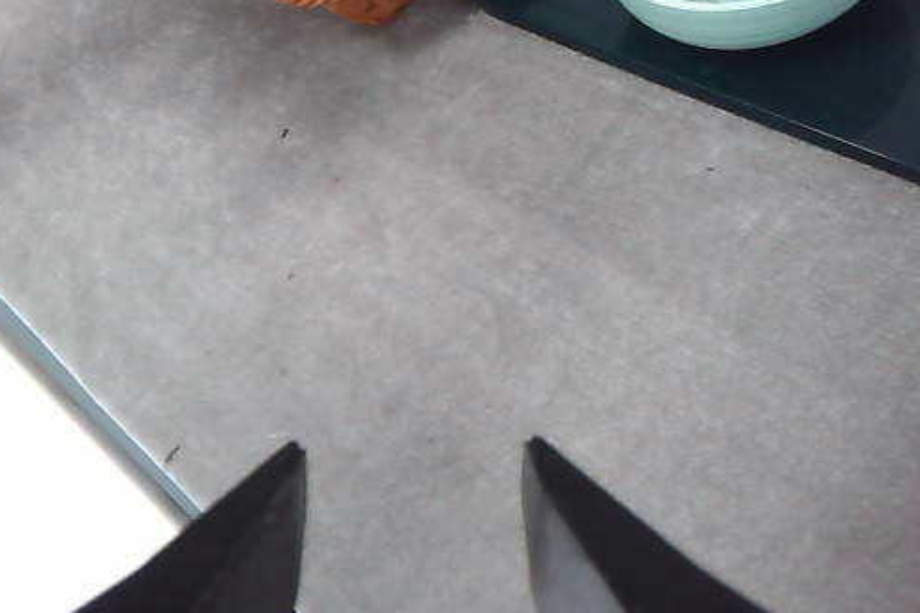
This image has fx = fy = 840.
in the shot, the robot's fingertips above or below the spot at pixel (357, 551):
above
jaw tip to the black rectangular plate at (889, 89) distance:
0.264 m
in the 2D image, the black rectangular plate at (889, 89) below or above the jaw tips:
above
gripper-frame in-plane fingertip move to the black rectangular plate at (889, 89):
right: 0.170 m, up: 0.021 m
